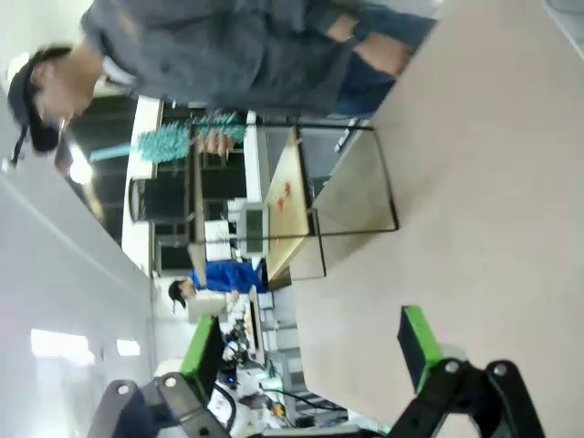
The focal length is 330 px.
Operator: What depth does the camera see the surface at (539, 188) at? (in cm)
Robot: 26.0
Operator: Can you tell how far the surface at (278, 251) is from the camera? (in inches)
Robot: 28.4
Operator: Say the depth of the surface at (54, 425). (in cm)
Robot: 174.8
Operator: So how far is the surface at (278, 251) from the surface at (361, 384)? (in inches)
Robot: 14.4
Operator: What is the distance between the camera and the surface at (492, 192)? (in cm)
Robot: 32.9
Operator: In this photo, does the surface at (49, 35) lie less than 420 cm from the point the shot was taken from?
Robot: yep
